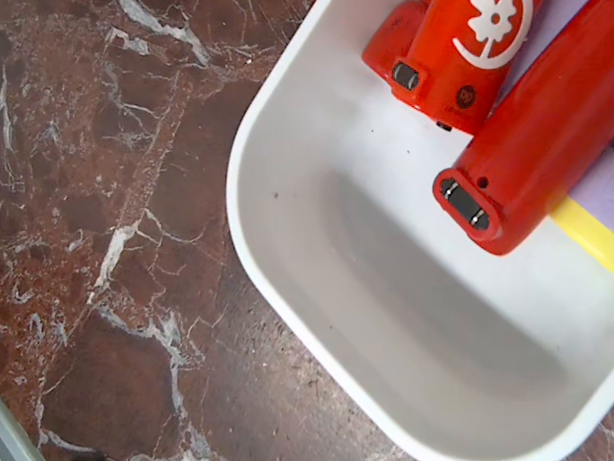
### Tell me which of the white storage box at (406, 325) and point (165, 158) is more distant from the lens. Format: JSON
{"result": "point (165, 158)"}

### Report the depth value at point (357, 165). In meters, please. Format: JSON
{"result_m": 0.293}

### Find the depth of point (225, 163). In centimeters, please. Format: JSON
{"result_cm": 33.7}

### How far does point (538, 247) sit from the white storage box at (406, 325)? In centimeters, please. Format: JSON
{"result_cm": 6.6}

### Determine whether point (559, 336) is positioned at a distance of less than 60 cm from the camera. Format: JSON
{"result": true}

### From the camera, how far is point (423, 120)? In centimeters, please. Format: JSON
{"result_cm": 27.6}

